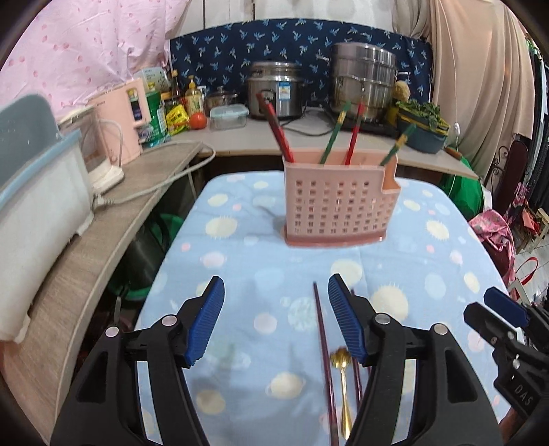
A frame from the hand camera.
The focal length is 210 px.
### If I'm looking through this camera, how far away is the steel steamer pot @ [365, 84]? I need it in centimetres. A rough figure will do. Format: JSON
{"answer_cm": 58}

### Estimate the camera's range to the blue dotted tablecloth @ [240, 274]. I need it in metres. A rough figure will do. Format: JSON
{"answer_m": 0.31}

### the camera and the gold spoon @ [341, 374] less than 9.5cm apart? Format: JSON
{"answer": false}

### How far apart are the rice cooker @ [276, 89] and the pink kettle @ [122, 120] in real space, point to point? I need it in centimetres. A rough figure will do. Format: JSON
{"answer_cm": 57}

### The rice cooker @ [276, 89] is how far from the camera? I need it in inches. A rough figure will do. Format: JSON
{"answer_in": 28}

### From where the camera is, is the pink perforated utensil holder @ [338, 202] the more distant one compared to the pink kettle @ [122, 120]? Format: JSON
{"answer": false}

